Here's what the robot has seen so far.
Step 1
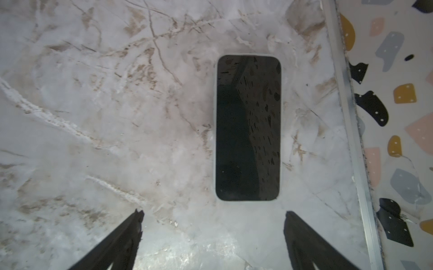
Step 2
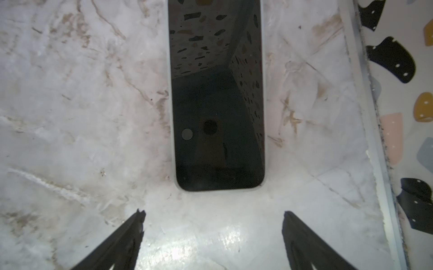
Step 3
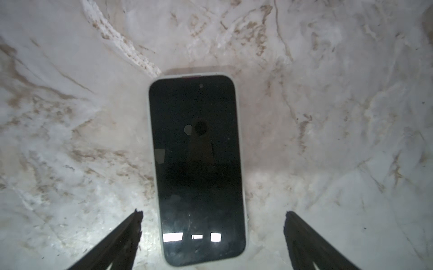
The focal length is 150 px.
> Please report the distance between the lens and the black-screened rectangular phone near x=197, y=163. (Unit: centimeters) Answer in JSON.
{"estimate_cm": 12.7}
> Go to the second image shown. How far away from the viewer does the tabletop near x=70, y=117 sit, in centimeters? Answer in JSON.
{"estimate_cm": 12.4}
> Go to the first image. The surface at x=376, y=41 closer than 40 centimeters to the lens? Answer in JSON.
{"estimate": true}
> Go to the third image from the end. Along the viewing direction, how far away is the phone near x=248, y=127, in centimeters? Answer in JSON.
{"estimate_cm": 16.4}
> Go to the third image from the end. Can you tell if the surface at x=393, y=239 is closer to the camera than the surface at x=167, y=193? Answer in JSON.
{"estimate": false}
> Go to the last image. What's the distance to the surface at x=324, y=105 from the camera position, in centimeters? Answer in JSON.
{"estimate_cm": 14.4}
